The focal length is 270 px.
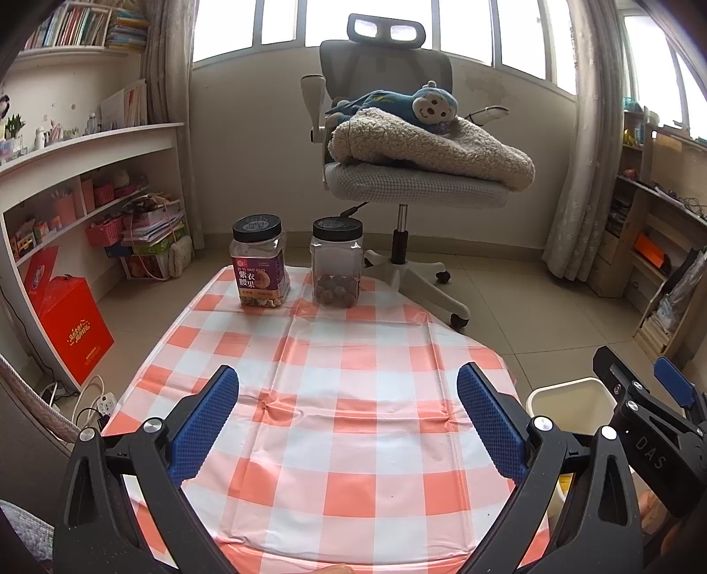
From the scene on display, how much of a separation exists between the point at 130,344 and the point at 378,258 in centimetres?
103.4

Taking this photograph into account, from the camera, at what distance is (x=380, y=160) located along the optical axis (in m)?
0.56

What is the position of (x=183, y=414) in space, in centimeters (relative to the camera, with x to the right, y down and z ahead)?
(-5.4, 4.0, 7.1)

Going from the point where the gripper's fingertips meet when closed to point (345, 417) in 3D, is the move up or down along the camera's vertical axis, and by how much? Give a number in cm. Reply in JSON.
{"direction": "down", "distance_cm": 13.0}

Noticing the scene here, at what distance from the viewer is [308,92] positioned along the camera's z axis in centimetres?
58.6

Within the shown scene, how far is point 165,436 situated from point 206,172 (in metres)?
1.48

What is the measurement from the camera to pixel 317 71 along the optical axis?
0.95 metres

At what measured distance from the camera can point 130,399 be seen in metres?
0.31

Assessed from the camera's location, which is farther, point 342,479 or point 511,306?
point 511,306

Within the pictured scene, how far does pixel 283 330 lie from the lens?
0.47 meters

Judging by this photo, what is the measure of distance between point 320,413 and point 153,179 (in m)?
1.47

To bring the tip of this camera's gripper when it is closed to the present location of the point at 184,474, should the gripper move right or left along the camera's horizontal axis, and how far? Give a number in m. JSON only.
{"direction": "left", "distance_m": 0.049}

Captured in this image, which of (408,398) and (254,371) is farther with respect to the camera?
(254,371)

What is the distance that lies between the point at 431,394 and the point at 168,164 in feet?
4.87

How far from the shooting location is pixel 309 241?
141.8 cm

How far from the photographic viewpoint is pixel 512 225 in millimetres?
1300

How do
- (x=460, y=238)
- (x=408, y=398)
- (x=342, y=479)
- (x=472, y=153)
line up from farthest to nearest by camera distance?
1. (x=460, y=238)
2. (x=472, y=153)
3. (x=408, y=398)
4. (x=342, y=479)

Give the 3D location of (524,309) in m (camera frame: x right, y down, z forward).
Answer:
(0.751, 0.072, 0.982)

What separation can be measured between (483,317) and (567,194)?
865mm

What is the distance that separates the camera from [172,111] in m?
0.90

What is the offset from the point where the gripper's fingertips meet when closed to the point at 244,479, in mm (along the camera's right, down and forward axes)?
(-120, 182, 113)

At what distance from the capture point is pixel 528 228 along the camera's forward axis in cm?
129.2

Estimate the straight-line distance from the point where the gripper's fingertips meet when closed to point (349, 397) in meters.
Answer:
0.26

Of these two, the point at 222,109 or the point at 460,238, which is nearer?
the point at 222,109

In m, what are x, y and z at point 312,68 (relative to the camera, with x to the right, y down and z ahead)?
(-0.164, -1.038, 0.939)

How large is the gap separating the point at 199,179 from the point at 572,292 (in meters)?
2.09

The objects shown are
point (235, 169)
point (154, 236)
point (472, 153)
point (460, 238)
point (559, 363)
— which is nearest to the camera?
point (472, 153)
